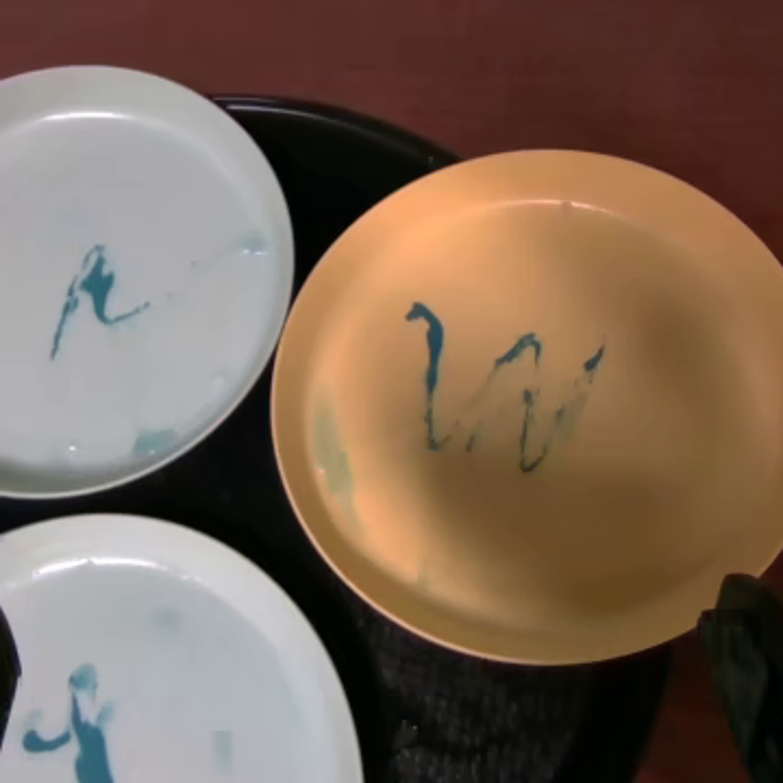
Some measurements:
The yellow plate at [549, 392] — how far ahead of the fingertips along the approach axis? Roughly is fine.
17 cm
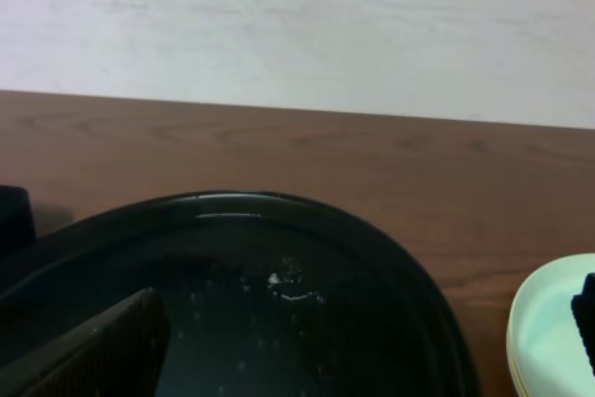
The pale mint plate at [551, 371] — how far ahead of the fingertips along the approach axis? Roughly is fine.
11 cm
